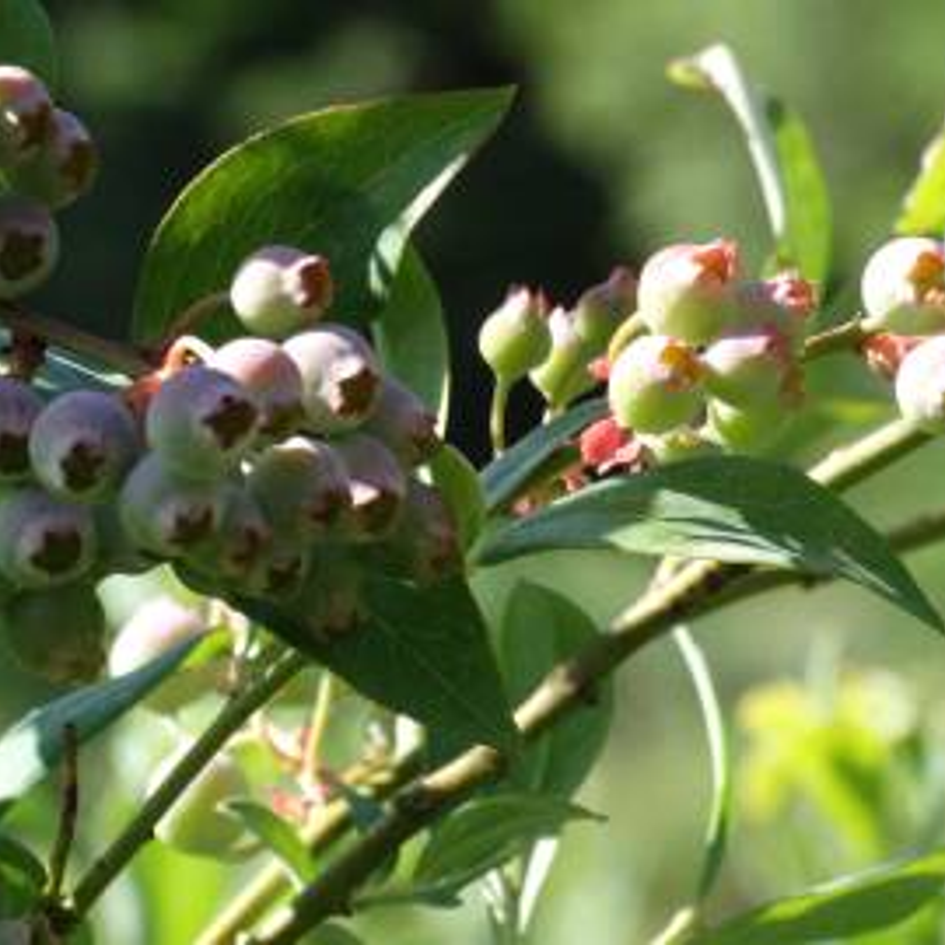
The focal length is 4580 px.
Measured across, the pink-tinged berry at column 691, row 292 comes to 1.0 cm.
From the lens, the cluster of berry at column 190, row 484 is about 41.6 cm away.
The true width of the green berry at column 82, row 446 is 1.1 cm.
